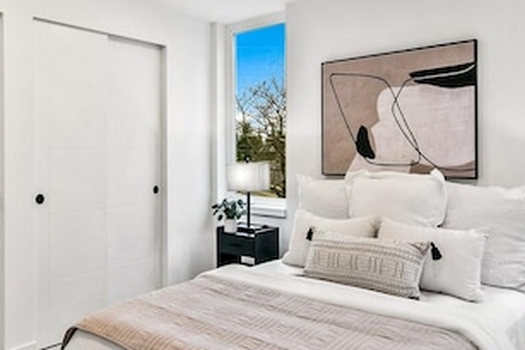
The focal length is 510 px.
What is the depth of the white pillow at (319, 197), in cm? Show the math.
Edge pixels: (297, 197), (348, 197)
Real size ≈ 32.4 cm
Size in pixels = 348 - 297 = 51 px
Depth = focal length × real size / size in pixels = 510 × 32.4 / 51 = 324.0 cm
